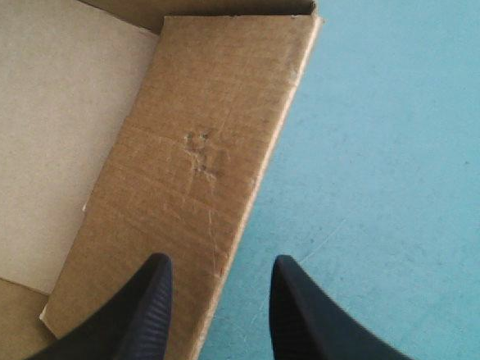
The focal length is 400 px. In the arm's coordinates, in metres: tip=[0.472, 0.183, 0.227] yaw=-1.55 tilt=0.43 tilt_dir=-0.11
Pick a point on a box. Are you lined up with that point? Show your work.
Box: pixel (15, 158)
Spot straight below the gripper: (216, 271)
Error right in the image ≈ -0.117 m
Error up in the image ≈ 0.048 m
Image right, in the arm's axes = (cos(yaw), sin(yaw)) = (cos(-1.55), sin(-1.55)) = (0.021, -1.000)
Image up, in the arm's axes = (-sin(yaw), cos(yaw)) = (1.000, 0.021)
Move = error right × image right + error up × image up = -0.117 × (0.021, -1.000) + 0.048 × (1.000, 0.021) = (0.046, 0.118) m
Goal = tip + move = (0.472, 0.183) + (0.046, 0.118) = (0.518, 0.301) m
Length of the move = √(0.046² + 0.118²) = 0.127 m
Lined up (within 0.02 m)? 0.127 ≥ 0.02, so no
